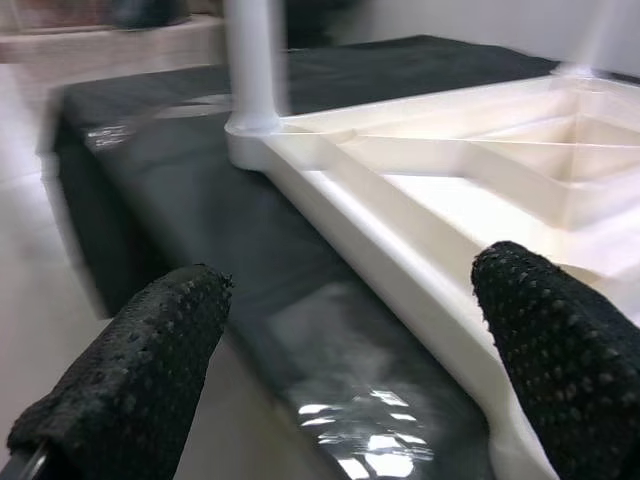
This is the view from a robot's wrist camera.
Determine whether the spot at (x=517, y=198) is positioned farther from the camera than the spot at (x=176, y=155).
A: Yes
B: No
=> B
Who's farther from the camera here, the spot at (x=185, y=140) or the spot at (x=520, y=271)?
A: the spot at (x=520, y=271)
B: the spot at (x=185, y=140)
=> B
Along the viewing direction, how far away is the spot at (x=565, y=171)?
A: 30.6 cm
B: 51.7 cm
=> A
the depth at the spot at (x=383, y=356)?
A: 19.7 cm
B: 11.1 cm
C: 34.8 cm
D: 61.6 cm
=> A
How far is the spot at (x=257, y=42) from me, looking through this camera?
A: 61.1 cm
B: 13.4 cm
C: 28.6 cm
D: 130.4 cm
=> C
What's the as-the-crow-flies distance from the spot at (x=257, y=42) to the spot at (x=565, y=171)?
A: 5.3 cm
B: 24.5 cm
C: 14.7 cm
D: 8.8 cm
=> B
